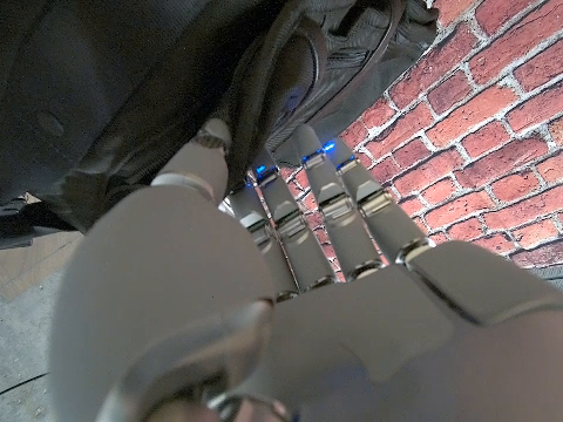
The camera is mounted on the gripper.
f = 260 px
The camera is separated from the spot at (x=524, y=135) by 0.572 meters.
Between the spot at (x=117, y=31) and the spot at (x=455, y=181), the distance is 0.791 meters.
Checking the spot at (x=117, y=31) against the spot at (x=455, y=181), the one with less depth is the spot at (x=117, y=31).
Of the spot at (x=479, y=106) and the spot at (x=486, y=216), the more distant from the viewpoint is the spot at (x=486, y=216).
The estimated depth of the spot at (x=461, y=114) from the camera is 0.613 meters.
Measured from the camera, the spot at (x=494, y=208) is 0.677 meters away.
